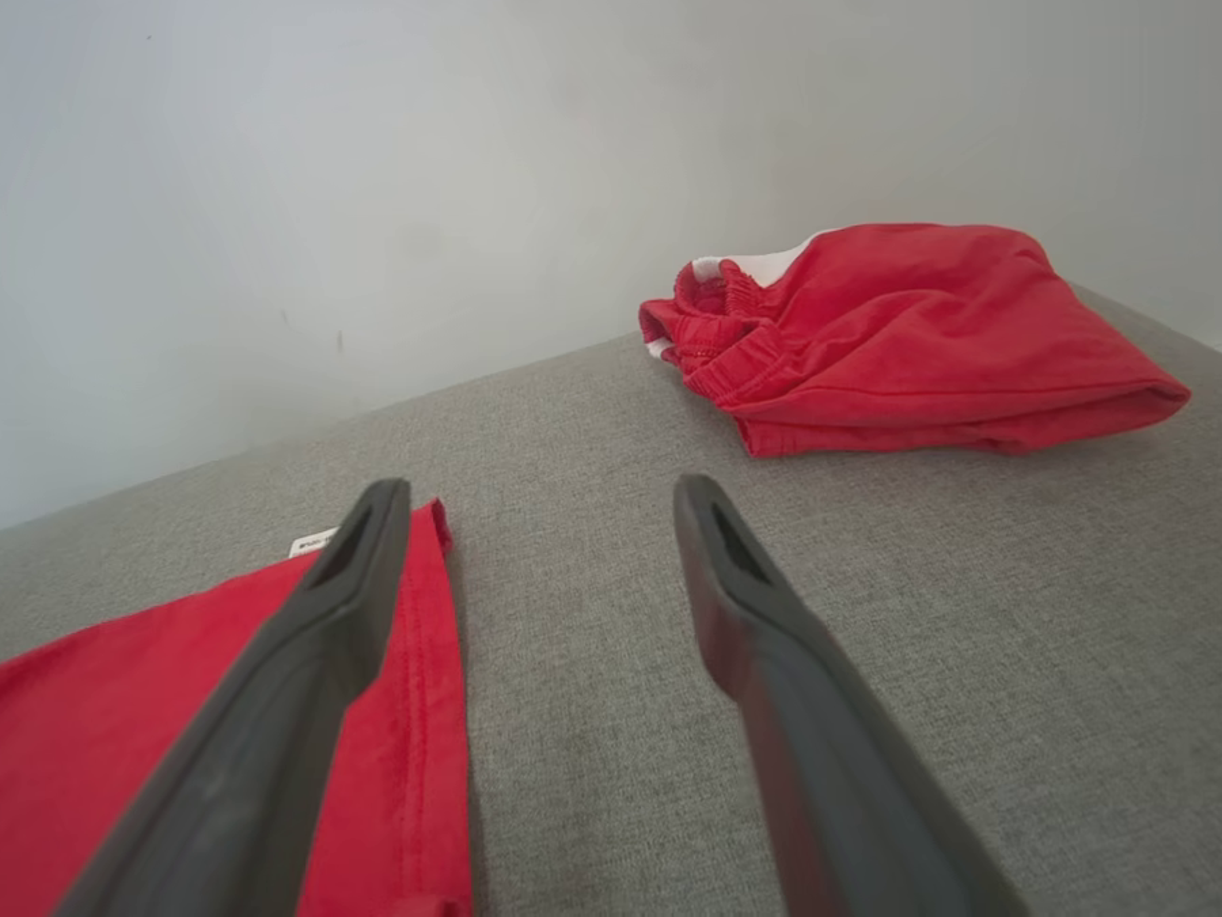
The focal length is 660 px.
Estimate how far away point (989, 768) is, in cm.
15.7
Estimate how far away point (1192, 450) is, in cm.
21.7
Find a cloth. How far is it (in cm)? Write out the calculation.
Pixel: (895, 337)
Edges: (647, 343), (1121, 336)
Apparent size = √((1121 - 647)² + (343 - 336)²) = 474 px
Physical size ≈ 18.2 cm
Depth = focal length · physical size / apparent size = 660 · 18.2 / 474 = 25.3 cm
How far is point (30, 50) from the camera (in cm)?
40.6
